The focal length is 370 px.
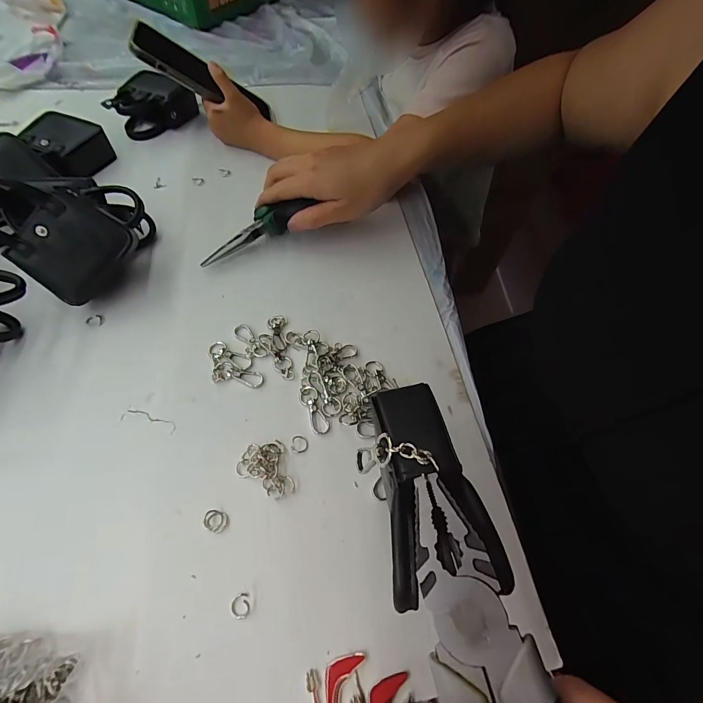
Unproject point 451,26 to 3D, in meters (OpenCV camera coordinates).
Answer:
(0.113, -0.366, 0.415)

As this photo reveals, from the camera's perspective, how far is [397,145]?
33.1 cm

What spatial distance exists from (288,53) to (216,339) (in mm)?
562

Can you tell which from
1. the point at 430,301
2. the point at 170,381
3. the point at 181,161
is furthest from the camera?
the point at 181,161

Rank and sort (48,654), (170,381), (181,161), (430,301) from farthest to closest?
(181,161)
(430,301)
(170,381)
(48,654)

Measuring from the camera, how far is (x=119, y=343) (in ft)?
0.999

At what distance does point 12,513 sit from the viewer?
237mm

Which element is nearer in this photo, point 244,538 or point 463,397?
point 244,538

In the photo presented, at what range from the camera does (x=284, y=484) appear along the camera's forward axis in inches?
10.11

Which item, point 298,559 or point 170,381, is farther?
point 170,381

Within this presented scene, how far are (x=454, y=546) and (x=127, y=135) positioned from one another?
0.551 meters

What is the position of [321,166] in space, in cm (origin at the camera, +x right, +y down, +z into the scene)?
(-2.7, -16.3, 32.4)

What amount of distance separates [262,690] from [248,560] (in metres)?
0.064

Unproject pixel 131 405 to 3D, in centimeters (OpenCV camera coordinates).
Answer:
(-16.7, 4.1, 28.0)

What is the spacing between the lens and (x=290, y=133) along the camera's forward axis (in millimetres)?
419

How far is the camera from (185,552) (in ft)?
0.766

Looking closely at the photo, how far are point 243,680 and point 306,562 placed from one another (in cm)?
6.5

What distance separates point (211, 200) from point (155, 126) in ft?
0.457

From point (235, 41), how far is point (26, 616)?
77.7 centimetres

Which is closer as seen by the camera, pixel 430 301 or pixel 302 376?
pixel 302 376

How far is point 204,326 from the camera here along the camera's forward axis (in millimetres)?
320

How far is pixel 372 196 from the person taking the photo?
1.105 feet

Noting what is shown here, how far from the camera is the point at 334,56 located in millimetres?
590
